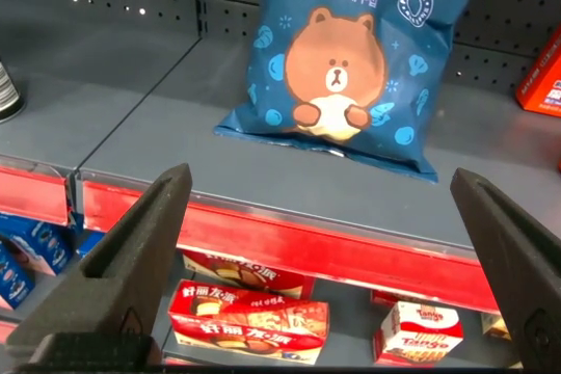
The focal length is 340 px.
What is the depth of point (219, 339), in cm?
53.1
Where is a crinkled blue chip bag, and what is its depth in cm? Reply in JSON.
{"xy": [350, 55], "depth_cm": 26.8}
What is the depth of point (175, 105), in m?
0.346
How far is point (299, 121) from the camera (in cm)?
29.0
